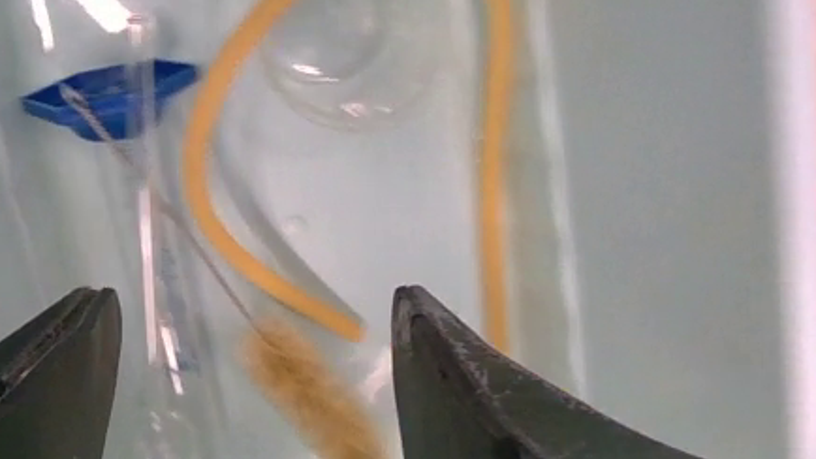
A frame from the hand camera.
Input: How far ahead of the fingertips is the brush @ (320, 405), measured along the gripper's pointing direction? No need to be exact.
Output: Around 6 centimetres.
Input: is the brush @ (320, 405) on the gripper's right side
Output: Yes.
